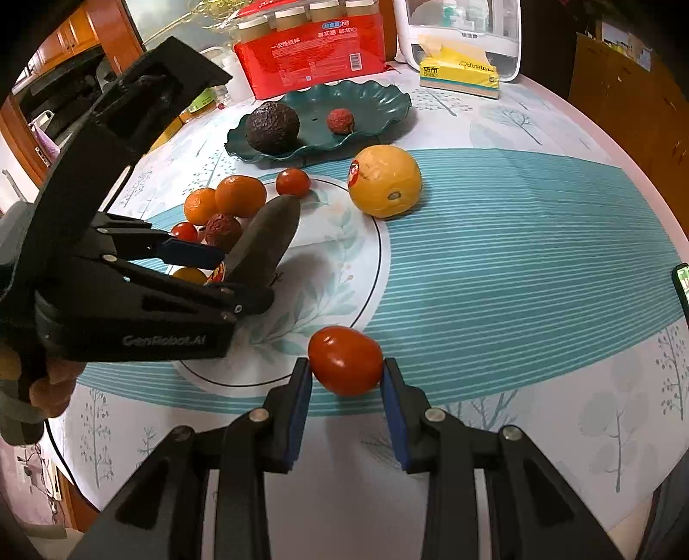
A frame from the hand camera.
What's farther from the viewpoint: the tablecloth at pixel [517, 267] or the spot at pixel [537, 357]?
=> the tablecloth at pixel [517, 267]
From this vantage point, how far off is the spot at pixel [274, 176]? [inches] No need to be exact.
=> ~10 inches
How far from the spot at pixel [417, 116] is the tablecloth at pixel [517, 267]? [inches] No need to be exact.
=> ~10 inches
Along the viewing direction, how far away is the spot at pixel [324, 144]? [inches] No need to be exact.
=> ~10 inches
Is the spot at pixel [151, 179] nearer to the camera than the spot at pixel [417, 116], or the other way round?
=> the spot at pixel [417, 116]
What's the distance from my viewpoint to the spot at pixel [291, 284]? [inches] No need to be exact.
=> ~7 inches
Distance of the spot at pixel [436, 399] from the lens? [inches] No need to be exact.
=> ~5 inches
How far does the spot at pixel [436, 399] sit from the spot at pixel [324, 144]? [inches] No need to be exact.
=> ~10 inches
